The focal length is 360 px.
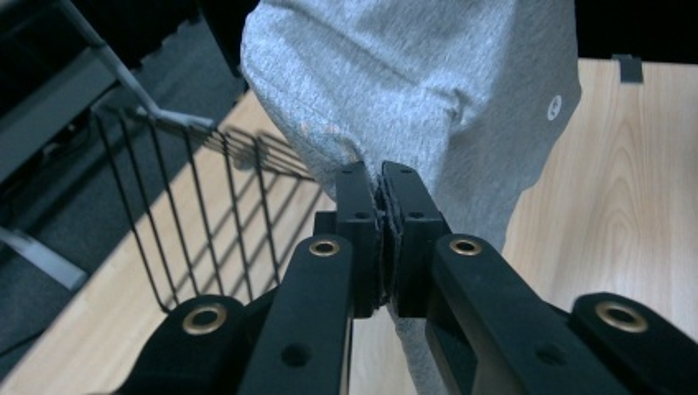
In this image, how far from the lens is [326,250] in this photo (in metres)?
0.077

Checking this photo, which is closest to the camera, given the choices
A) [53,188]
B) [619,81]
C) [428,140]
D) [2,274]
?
[428,140]

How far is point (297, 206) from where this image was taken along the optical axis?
404 millimetres

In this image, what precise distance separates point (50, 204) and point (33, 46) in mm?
680

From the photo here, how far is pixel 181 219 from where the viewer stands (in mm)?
424

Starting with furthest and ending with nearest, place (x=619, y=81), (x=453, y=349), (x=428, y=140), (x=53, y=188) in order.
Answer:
(x=53, y=188) > (x=619, y=81) > (x=428, y=140) > (x=453, y=349)

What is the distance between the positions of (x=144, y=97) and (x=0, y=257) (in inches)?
33.11

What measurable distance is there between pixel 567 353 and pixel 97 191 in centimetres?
182.4

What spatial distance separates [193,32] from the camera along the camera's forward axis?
7.249ft

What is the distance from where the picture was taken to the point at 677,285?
27.5cm

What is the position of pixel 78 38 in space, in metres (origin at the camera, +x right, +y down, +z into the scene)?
(-1.232, -0.724, 1.611)

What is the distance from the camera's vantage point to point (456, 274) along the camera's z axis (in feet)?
0.227

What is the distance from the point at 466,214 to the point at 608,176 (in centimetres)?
25.2

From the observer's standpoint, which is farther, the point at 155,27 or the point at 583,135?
the point at 155,27

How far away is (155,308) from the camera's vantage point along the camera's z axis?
1.183 feet

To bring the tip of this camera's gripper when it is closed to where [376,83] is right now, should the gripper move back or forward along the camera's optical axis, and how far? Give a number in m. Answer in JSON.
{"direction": "forward", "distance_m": 0.042}

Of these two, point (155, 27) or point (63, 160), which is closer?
point (63, 160)

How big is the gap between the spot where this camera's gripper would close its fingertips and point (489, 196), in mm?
99

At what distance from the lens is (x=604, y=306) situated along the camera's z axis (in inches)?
2.39

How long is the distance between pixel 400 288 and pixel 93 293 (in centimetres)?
42.5

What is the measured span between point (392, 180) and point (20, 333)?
1.591 meters

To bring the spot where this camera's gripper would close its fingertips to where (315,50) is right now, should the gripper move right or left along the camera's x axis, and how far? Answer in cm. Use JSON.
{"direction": "left", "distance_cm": 2.4}

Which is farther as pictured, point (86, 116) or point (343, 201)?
point (86, 116)

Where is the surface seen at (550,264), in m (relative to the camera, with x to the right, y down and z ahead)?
(0.172, 0.057, 0.303)

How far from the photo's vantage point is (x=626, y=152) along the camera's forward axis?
1.157 ft

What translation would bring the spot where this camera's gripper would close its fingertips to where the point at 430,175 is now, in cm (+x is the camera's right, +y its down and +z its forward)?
(2.2, -1.1, 2.8)

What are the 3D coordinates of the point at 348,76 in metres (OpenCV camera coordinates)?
(0.000, -0.050, 0.148)
